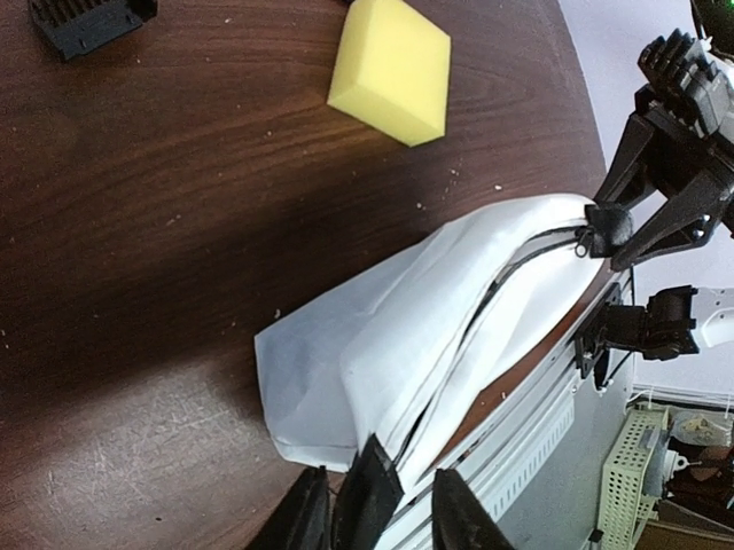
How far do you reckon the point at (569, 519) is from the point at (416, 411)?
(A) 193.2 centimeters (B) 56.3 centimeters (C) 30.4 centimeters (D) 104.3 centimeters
(B) 56.3 centimeters
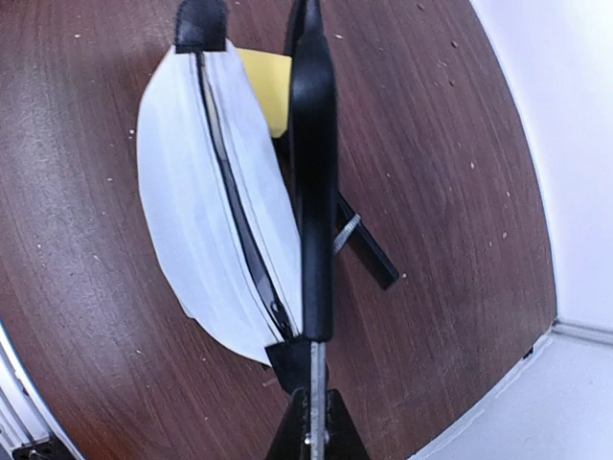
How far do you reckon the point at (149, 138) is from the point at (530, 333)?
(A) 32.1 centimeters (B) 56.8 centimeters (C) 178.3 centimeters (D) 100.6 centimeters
(B) 56.8 centimeters
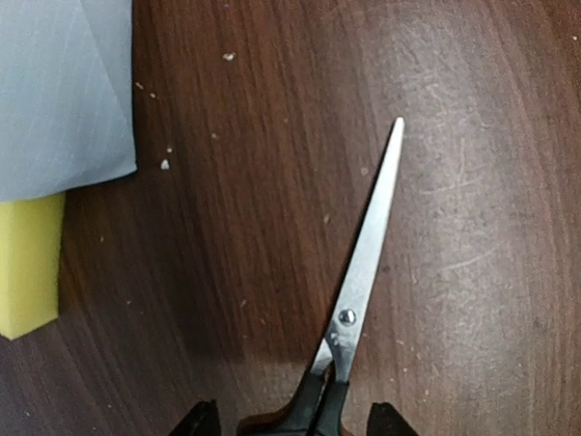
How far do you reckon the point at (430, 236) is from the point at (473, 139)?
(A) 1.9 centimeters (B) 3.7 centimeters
(B) 3.7 centimeters
